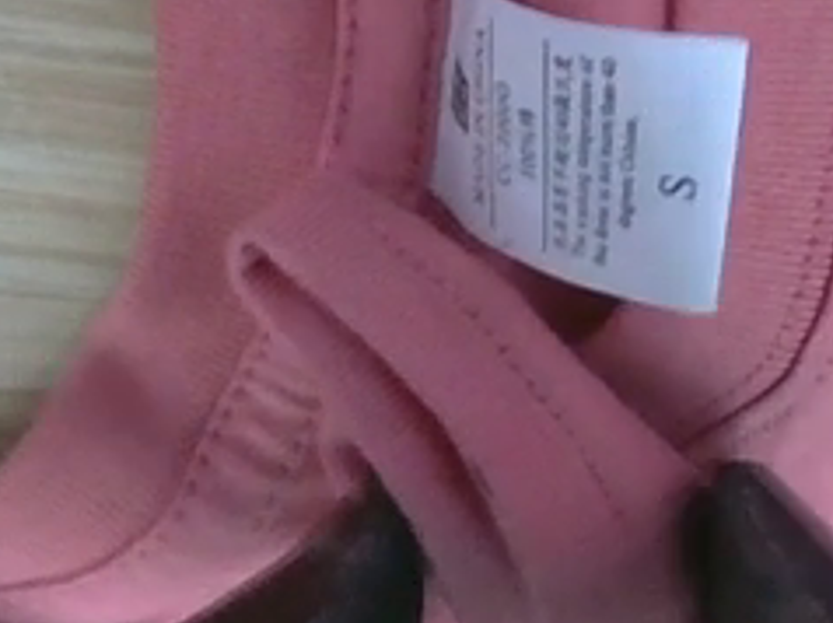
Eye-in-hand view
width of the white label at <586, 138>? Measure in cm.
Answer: 2.7 centimetres
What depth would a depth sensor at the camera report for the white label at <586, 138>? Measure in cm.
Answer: 12.3 centimetres
